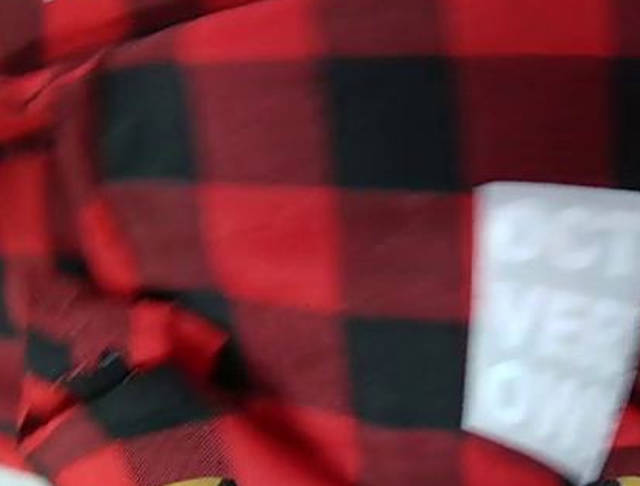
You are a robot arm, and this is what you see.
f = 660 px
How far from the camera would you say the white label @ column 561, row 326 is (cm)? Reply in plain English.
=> 16.0 centimeters from the camera.
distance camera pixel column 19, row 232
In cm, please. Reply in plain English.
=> 24.1 centimeters.
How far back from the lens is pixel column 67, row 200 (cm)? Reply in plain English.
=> Depth: 22.2 centimeters.
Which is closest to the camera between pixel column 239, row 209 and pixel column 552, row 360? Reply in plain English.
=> Pixel column 552, row 360, by the look of it.
